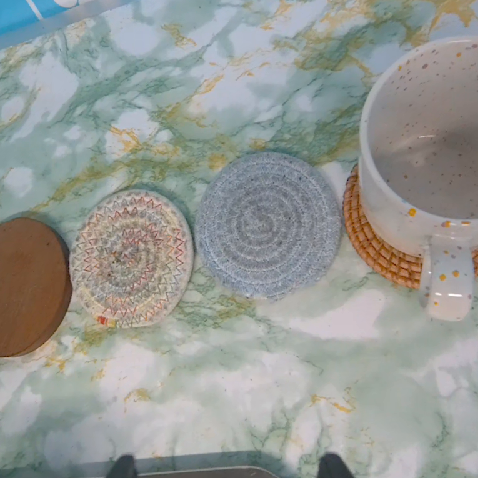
How far is it from the speckled mug at pixel <469, 119> over to the grey-blue crocheted round at pixel <269, 215>?
[A] 25.4 centimeters
[B] 3.9 centimeters
[C] 13.6 centimeters
[D] 7.3 centimeters
Answer:
C
How wide is the grey-blue crocheted round where the fingers would close on it?
[A] 18.8 centimeters
[B] 10.5 centimeters
Answer:
B
The speckled mug — depth?
[A] 51.7 centimeters
[B] 25.4 centimeters
[C] 12.5 centimeters
Answer:
B
